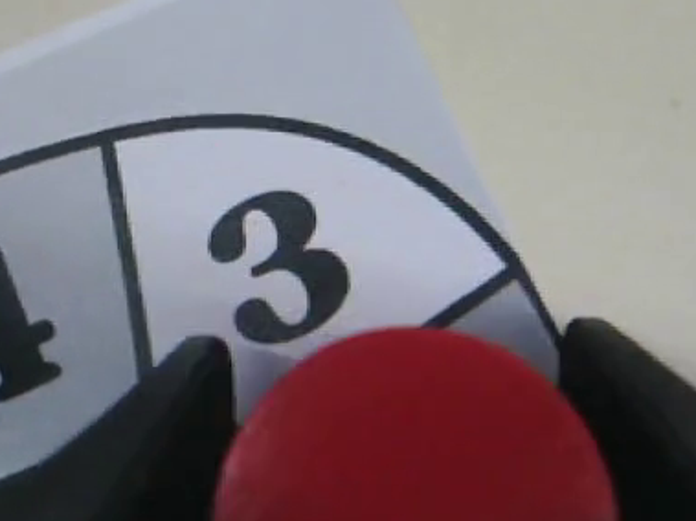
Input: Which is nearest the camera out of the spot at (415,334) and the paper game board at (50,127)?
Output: spot at (415,334)
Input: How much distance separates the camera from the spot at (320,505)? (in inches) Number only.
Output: 3.1
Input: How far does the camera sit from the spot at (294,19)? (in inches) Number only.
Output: 5.9
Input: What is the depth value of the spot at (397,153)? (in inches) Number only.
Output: 5.6
